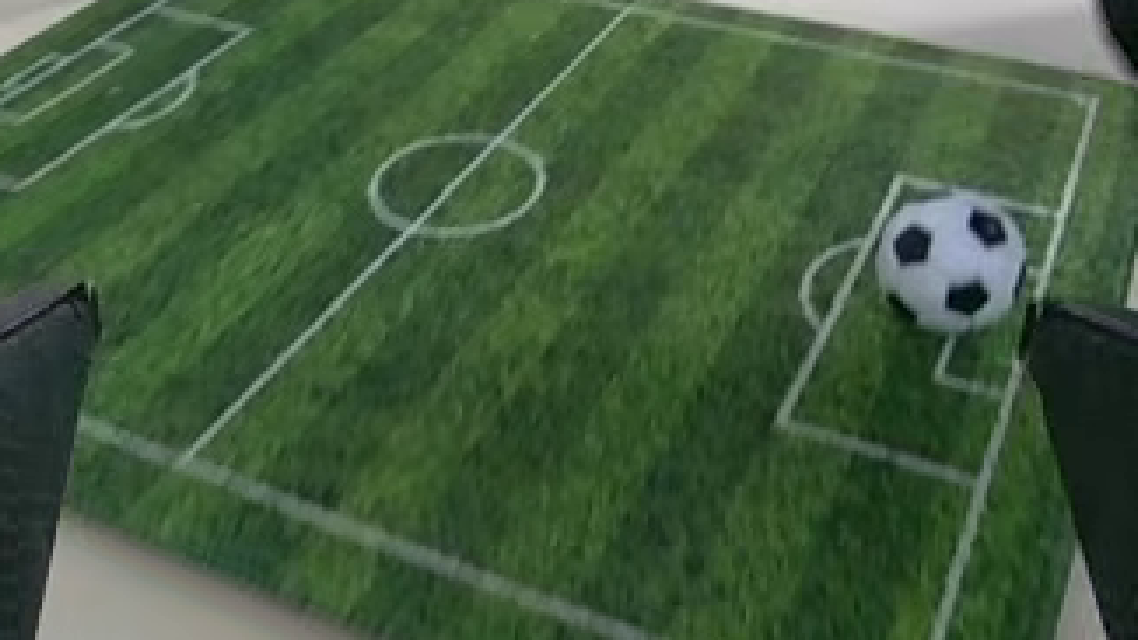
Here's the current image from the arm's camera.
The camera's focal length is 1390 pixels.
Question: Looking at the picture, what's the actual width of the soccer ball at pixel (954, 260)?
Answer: 21 mm

